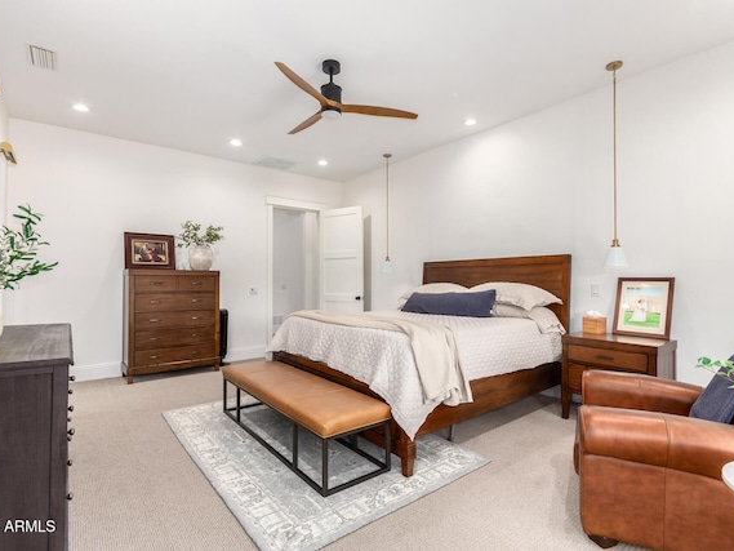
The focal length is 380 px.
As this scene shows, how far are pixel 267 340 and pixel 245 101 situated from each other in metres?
3.37

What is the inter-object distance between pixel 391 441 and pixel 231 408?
171 cm

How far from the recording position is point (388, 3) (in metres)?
2.34

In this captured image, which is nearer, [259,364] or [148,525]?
[148,525]

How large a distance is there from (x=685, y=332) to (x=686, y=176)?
3.97 feet

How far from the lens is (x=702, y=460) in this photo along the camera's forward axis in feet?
4.49

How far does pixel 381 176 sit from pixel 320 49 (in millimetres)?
3074

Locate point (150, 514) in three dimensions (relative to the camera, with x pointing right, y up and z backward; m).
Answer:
(-1.07, -1.18, -1.92)

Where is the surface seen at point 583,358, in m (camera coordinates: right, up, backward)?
(1.69, -0.64, -2.93)

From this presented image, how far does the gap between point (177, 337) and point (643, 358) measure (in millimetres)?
4601

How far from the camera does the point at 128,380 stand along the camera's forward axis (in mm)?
4261

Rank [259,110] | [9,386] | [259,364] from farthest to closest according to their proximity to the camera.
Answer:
1. [259,110]
2. [259,364]
3. [9,386]

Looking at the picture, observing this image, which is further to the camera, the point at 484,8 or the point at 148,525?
the point at 484,8

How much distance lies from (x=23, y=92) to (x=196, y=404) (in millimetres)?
3216

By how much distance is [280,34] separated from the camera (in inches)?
104

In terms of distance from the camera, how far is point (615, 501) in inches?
60.9

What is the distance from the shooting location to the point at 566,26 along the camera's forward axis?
252 cm

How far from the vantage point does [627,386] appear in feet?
6.60

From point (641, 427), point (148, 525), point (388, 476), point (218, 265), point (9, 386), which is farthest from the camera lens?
point (218, 265)

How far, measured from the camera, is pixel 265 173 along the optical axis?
5.78 meters

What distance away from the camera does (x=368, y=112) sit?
309 cm

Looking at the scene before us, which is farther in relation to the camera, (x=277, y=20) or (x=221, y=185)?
(x=221, y=185)

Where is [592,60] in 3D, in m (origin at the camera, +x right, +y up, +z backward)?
(1.75, 1.67, -2.92)
